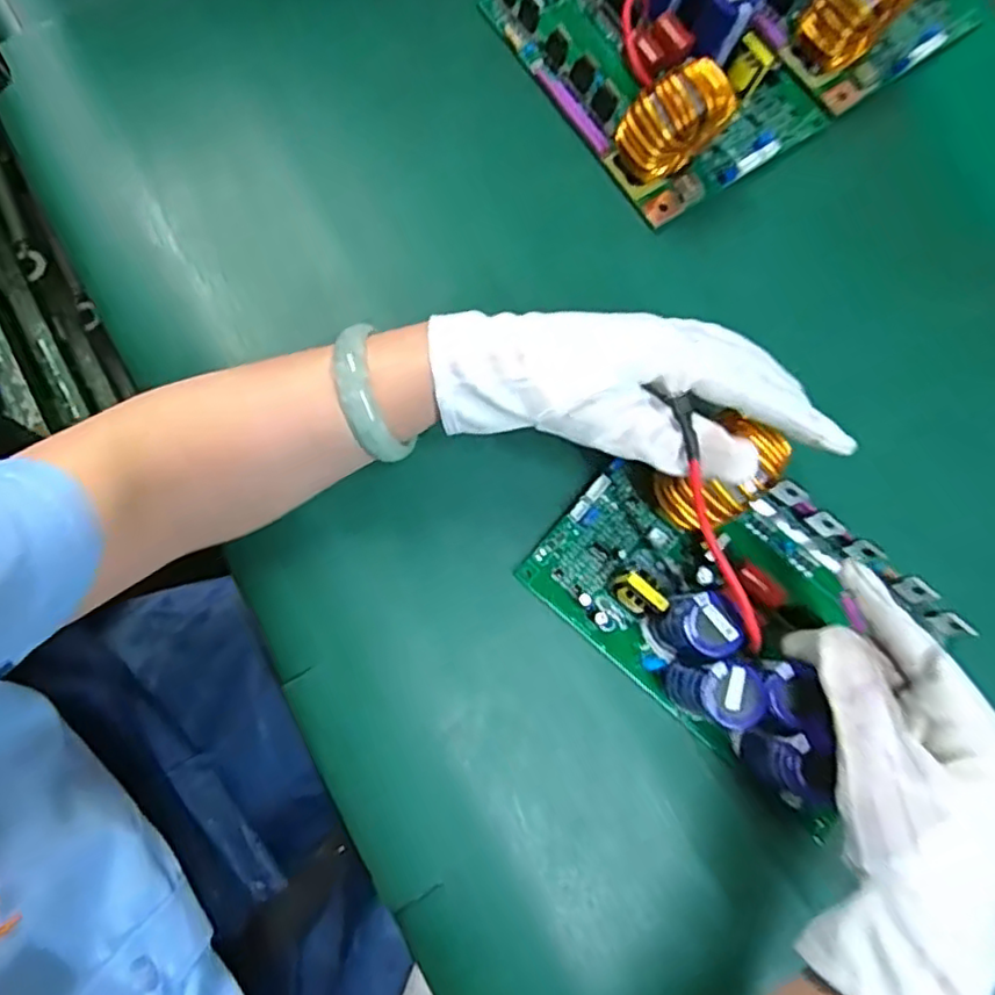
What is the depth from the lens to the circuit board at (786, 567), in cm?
36.1
